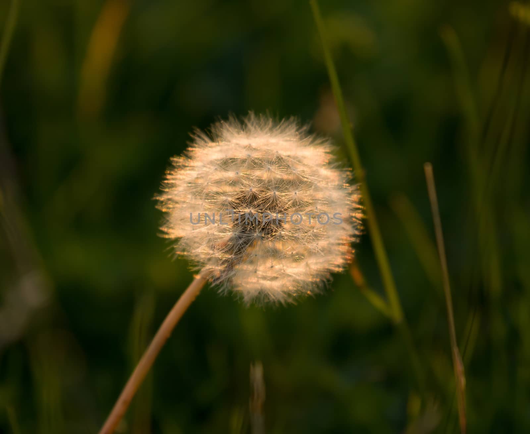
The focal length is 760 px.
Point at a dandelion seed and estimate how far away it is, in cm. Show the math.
Location: (262, 208)
Edge pixels: (173, 164), (351, 252)
Apparent size = sqrt((351 - 173)^2 + (252 - 164)^2) = 199 px
True size: about 4.2 cm
Distance from the camera = focal length * true size / apparent size = 760 * 4.2 / 199 = 16.0 cm
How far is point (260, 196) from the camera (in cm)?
15.7
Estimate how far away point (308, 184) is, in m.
0.164
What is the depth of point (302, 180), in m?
0.163
